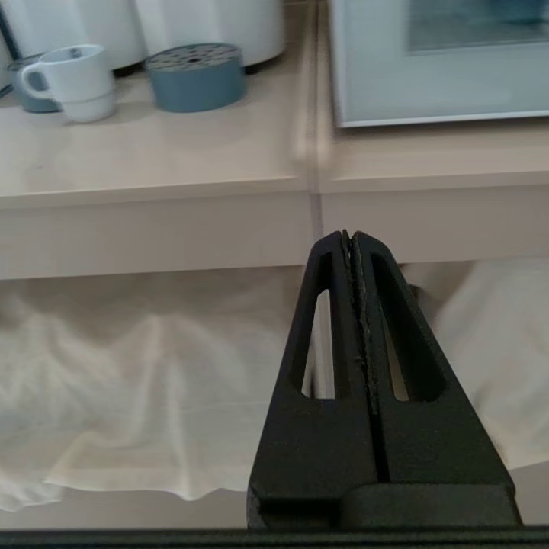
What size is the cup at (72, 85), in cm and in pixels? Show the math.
True size ≈ 9.5 cm
Edges: (32, 96), (112, 76)
Apparent size = √((112 - 32)² + (96 - 76)²) = 82 px
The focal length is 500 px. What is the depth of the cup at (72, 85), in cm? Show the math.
Depth = focal length × true size / apparent size = 500 × 9.5 / 82 = 57.9 cm
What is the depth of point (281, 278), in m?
0.755
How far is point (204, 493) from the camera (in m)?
0.751
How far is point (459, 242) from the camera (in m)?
0.484
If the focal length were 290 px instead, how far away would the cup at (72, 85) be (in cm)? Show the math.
Depth = focal length × true size / apparent size = 290 × 9.5 / 82 = 33.6 cm
